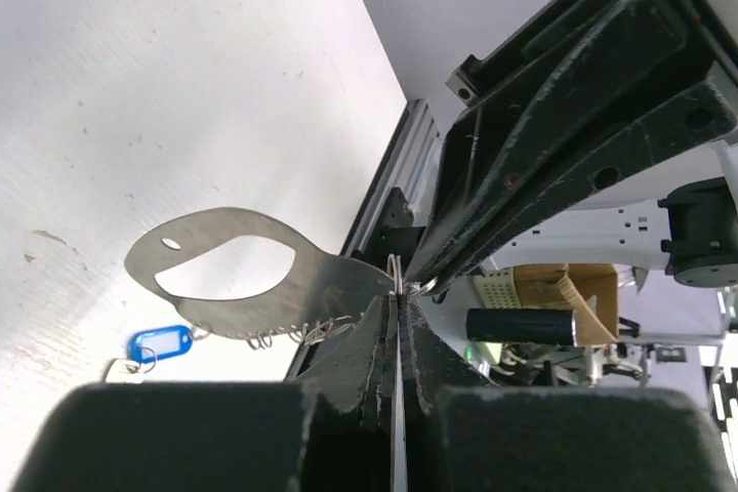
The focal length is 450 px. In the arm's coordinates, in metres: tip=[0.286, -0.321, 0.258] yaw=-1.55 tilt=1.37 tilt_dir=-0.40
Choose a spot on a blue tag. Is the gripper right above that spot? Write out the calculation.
Blue tag: pixel (160, 343)
Where the gripper would land: (32, 324)
Offset right in the picture ≈ 0.081 m
Offset up in the picture ≈ -0.009 m
Picture right, in the arm's axes = (cos(yaw), sin(yaw)) = (cos(-1.55), sin(-1.55)) = (0.021, -1.000)
Picture up, in the arm's axes = (-sin(yaw), cos(yaw)) = (1.000, 0.021)
Move = offset right × picture right + offset up × picture up = 0.081 × (0.021, -1.000) + (-0.009) × (1.000, 0.021) = (-0.007, -0.081) m
New position = tip + move = (0.286, -0.321) + (-0.007, -0.081) = (0.279, -0.402) m
Distance to move = √((-0.007)² + (-0.081)²) = 0.081 m
Lined up (within 0.02 m)? 0.081 ≥ 0.02, so no
